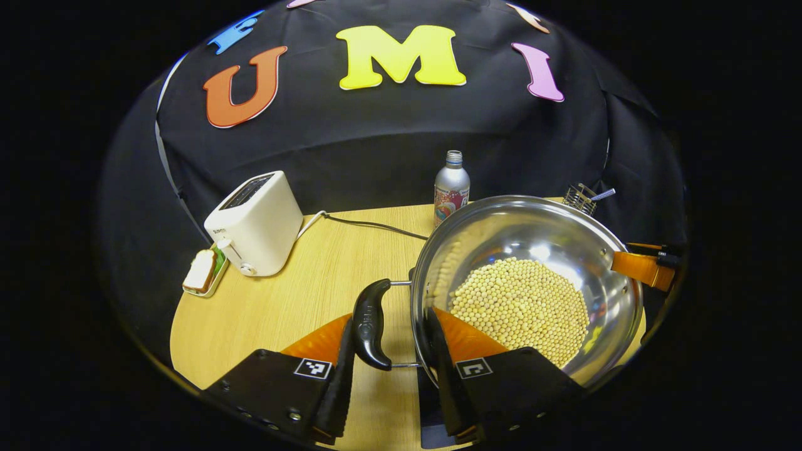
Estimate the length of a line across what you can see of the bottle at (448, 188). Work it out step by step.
Physical size ≈ 5.6 cm
Edges: (434, 188), (468, 189)
Size in the image = √((468 − 434)² + (189 − 188)²) = 34 px
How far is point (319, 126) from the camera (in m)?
0.440
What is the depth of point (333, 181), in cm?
54.4
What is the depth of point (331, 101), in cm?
40.3
